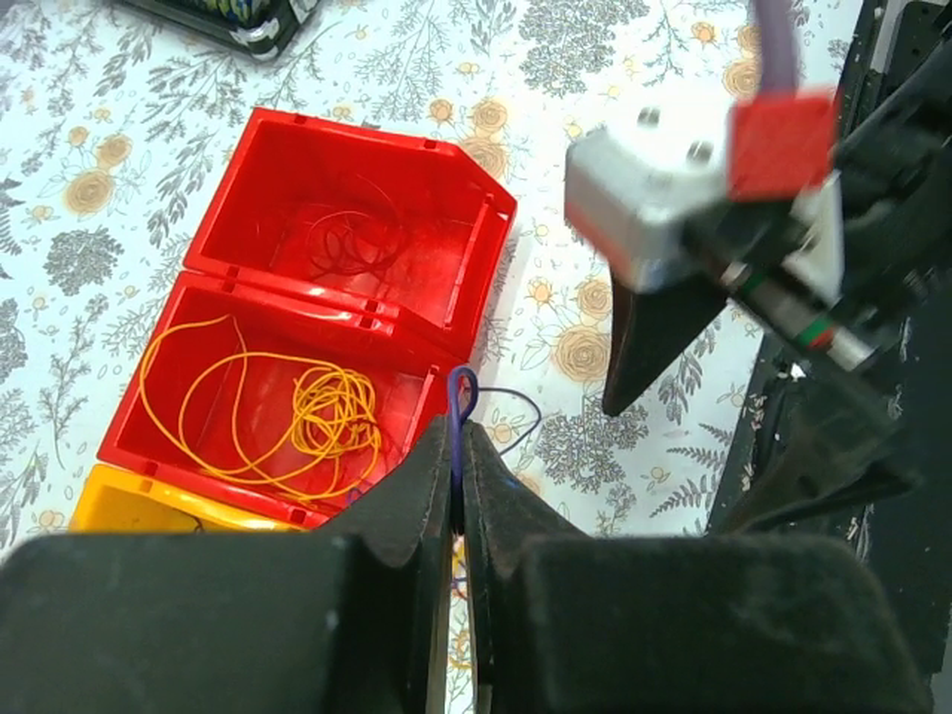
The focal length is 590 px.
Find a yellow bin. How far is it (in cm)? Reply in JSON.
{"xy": [121, 502], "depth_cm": 33.3}
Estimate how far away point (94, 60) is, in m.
0.503
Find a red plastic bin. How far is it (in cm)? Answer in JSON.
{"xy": [329, 211], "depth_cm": 44.0}
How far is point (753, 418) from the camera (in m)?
0.386
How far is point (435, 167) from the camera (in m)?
0.374
